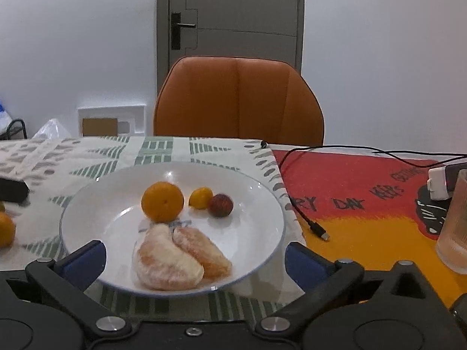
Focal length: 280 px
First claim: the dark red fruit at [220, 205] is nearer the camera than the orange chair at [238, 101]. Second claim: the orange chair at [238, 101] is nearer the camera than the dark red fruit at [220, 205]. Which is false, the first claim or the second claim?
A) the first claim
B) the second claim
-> B) the second claim
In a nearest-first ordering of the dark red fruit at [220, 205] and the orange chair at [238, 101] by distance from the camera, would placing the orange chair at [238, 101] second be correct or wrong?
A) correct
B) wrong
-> A) correct
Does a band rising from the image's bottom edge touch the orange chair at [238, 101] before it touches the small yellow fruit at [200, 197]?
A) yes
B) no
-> B) no
